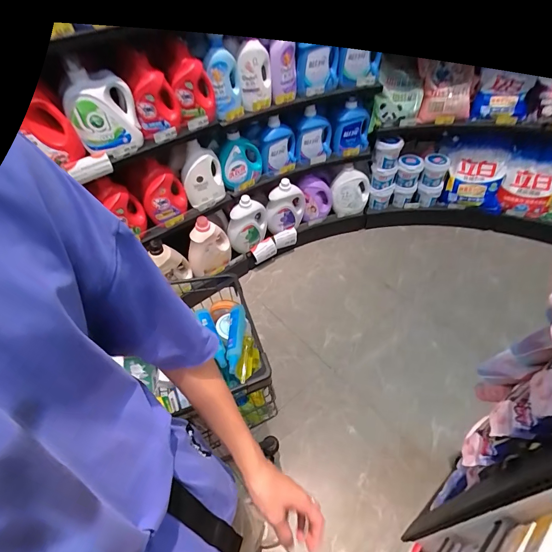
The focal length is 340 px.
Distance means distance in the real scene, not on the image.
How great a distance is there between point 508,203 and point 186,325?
7.432 feet

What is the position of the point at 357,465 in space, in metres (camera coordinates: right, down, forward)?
(0.322, 0.746, 1.344)

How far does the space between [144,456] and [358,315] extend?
5.080 feet

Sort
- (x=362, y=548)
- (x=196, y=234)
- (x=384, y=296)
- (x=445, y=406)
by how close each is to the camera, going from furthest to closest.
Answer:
(x=384, y=296) > (x=196, y=234) > (x=445, y=406) > (x=362, y=548)

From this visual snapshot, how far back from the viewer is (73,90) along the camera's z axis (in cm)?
107.5

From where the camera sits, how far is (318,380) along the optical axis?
5.119 feet

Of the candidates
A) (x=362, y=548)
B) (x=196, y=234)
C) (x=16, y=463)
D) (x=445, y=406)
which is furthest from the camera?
(x=196, y=234)

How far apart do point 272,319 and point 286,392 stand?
1.464ft

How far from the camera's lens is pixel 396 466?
1328mm

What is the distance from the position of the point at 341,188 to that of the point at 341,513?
1.530 metres

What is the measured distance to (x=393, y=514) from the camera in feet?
4.052

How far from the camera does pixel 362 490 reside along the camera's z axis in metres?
1.296

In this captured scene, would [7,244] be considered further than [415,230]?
No

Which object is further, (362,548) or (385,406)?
(385,406)

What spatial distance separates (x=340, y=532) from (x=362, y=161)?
1733 millimetres

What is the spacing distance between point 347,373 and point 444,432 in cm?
43.7

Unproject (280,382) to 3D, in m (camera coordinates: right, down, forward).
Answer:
(0.020, 0.489, 1.558)

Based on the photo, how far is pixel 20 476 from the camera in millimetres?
213

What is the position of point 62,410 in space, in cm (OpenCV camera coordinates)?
(-16.5, 10.3, 26.3)

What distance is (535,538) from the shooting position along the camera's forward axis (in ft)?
1.598

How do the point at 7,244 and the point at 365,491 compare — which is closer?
the point at 7,244

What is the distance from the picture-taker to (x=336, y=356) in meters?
1.631

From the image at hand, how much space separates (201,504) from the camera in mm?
454
